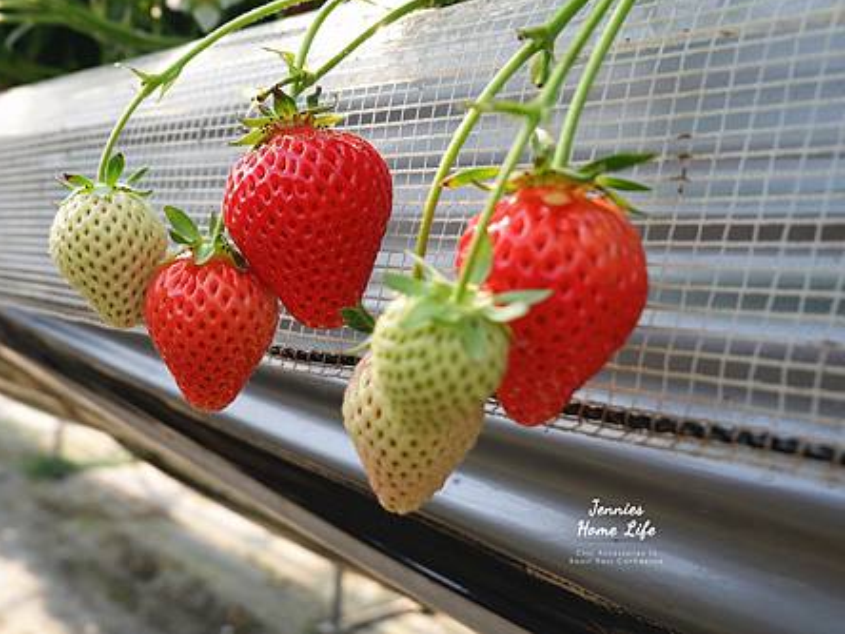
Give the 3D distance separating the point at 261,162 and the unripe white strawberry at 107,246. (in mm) 48mm
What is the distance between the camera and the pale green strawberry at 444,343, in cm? 22.6cm
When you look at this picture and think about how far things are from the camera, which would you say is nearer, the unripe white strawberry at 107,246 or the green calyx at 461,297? The green calyx
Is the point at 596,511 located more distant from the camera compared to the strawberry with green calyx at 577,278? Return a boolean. True
